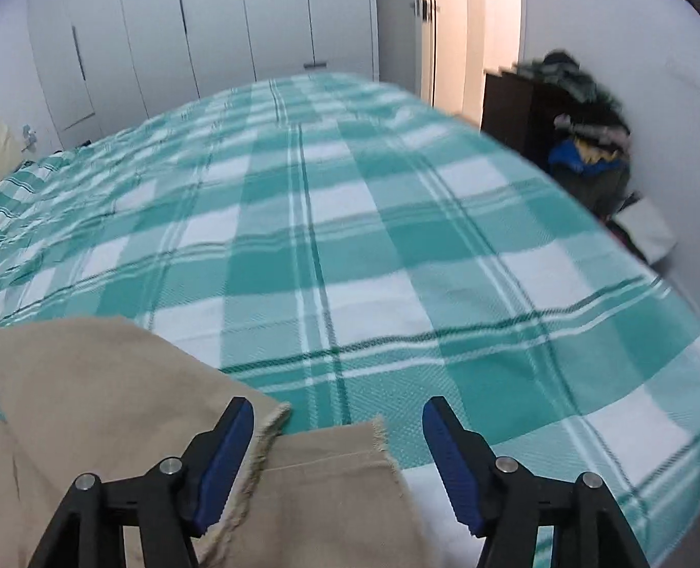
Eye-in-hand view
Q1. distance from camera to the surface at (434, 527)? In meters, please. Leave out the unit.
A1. 0.131

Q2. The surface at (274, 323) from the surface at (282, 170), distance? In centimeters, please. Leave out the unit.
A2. 29.1

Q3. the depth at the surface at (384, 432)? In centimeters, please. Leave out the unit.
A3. 17.6

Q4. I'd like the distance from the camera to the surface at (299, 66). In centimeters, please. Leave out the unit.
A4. 169.5

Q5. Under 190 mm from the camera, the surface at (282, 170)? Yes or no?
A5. No.

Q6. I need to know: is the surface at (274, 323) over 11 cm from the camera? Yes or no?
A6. Yes.

